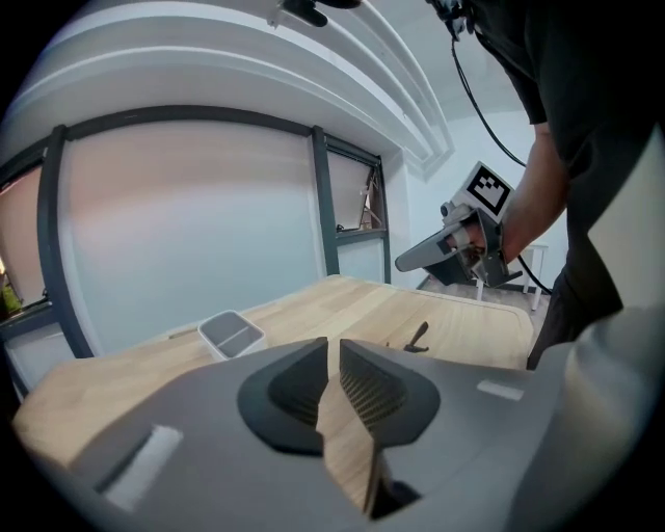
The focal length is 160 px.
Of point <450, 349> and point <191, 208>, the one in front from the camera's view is point <450, 349>.
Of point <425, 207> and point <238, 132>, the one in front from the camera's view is point <238, 132>.
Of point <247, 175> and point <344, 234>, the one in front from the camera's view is point <247, 175>.
